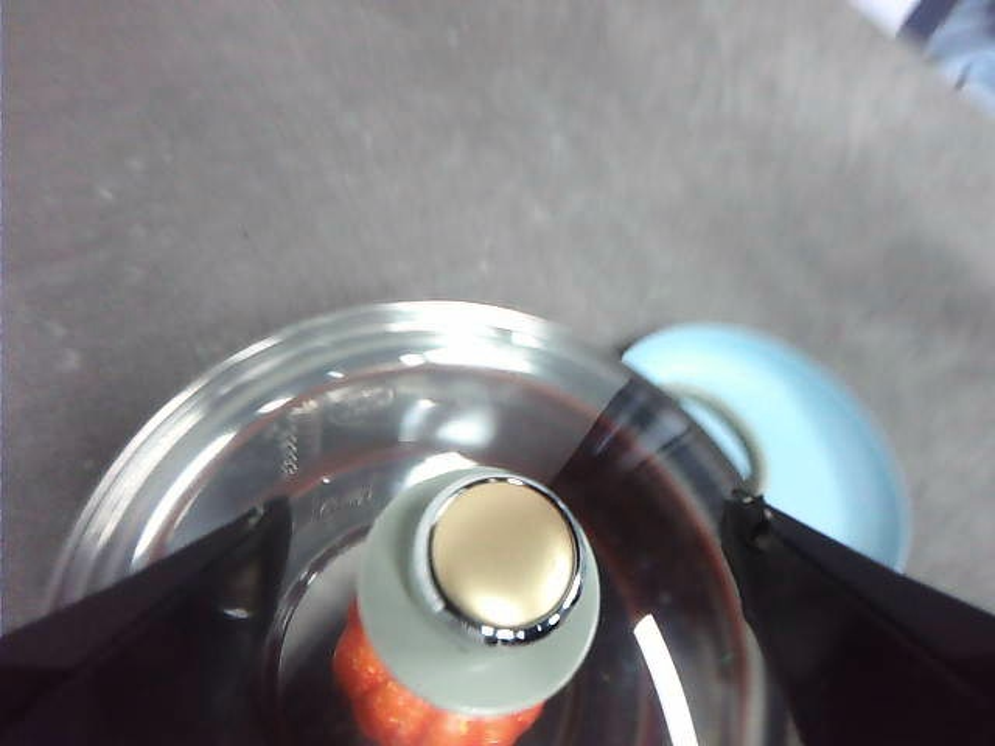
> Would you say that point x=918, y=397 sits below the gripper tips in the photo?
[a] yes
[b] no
b
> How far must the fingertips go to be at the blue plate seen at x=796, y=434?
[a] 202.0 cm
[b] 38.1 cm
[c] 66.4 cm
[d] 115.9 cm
b
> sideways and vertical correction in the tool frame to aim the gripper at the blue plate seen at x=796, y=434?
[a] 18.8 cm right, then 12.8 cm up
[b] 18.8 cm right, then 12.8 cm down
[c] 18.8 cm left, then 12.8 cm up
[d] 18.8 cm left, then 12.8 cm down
b
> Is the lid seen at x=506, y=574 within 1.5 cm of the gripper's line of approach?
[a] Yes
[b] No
b
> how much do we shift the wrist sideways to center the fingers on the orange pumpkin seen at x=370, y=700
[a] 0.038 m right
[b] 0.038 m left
b
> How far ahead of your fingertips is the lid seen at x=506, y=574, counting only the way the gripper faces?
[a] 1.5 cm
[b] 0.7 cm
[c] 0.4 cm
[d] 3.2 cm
d
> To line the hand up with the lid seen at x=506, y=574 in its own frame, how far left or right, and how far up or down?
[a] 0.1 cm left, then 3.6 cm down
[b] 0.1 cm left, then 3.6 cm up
a
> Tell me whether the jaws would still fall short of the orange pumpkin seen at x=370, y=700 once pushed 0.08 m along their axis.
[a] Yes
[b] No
b
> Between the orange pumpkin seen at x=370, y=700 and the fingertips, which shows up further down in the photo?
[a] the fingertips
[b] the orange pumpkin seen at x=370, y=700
b
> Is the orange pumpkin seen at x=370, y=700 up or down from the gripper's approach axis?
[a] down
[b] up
a
